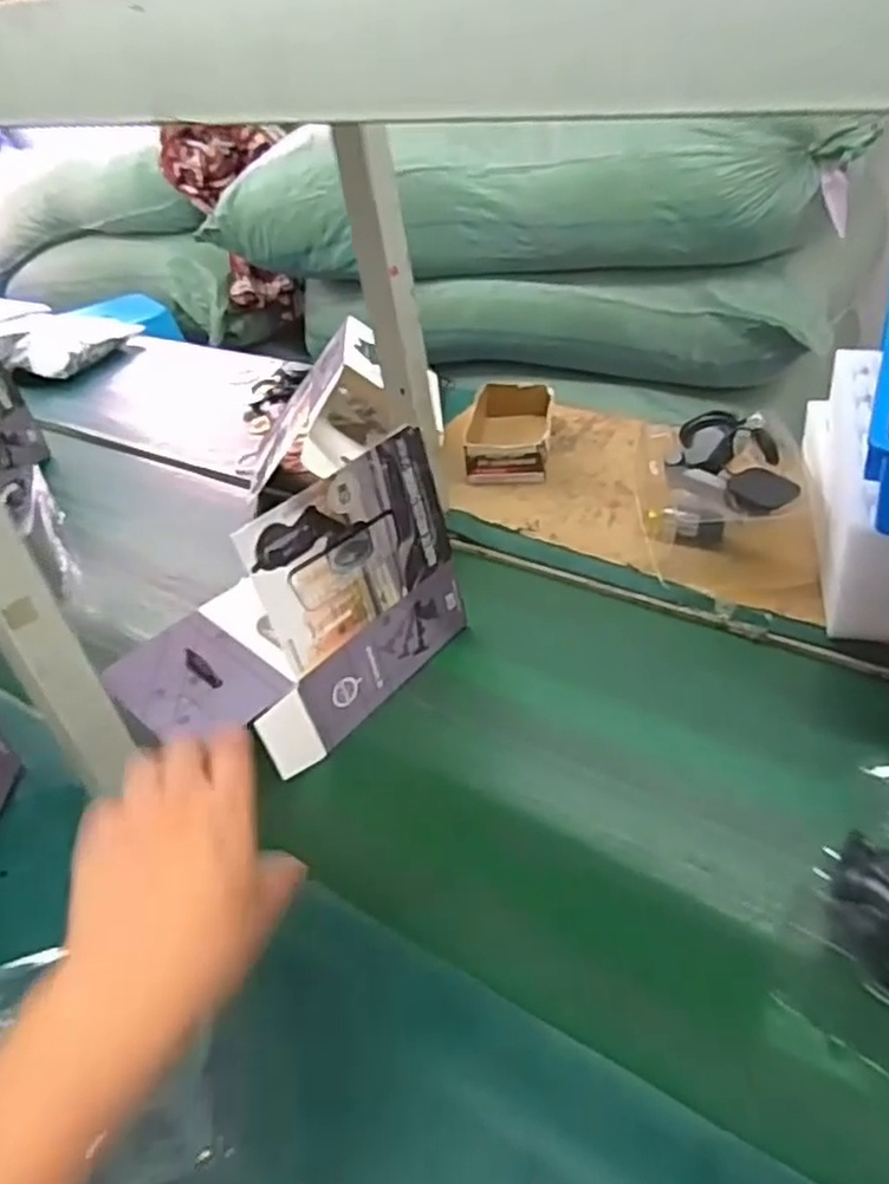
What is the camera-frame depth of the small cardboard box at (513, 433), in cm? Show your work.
Opposite edges: (507, 383), (507, 483)
Real span parallel to the image plane ≈ 13.1 cm
Span in the image = 483 - 383 = 100 px
Focal length ≈ 810 px
Distance = focal length * real span / span in the image = 810 * 13.1 / 100 = 106.1 cm
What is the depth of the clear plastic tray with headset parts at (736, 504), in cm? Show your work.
Opposite edges: (727, 412), (729, 598)
Real span parallel to the image plane ≈ 19.8 cm
Span in the image = sqrt((729 - 727)^2 + (598 - 412)^2) = 186 px
Distance = focal length * real span / span in the image = 810 * 19.8 / 186 = 86.2 cm
